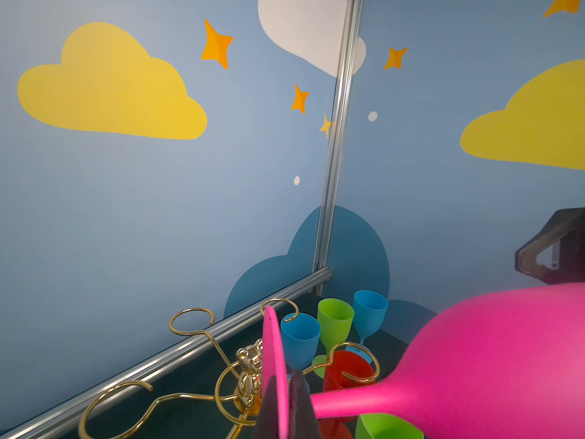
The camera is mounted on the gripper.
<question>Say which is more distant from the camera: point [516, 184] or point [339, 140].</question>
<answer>point [339, 140]</answer>
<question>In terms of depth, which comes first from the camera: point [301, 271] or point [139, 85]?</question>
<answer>point [139, 85]</answer>
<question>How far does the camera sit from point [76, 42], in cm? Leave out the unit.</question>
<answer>32.9</answer>
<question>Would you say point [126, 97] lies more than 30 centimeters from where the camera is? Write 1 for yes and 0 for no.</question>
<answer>1</answer>
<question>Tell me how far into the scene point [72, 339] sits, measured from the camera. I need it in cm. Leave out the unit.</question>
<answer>38.5</answer>
